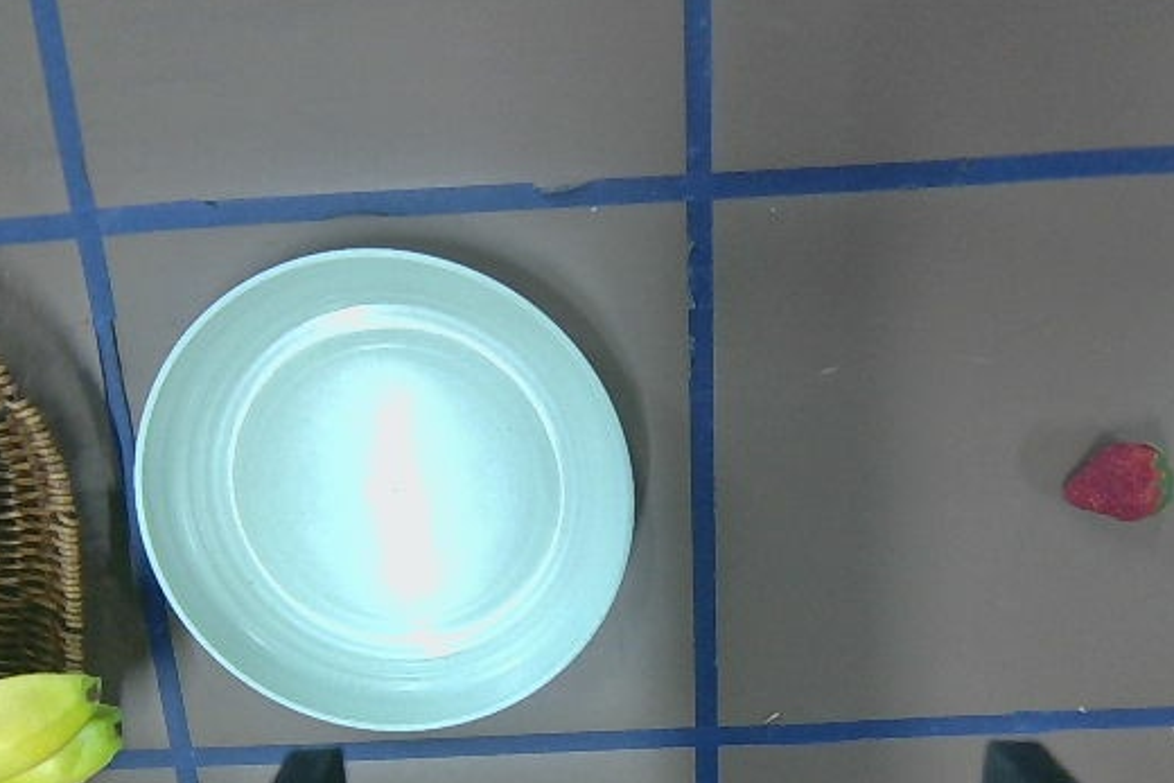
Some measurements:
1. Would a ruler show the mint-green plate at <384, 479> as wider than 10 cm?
yes
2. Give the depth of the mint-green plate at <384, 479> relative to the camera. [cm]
Depth: 42.9 cm.
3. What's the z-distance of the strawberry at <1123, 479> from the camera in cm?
Close to 41.0 cm.
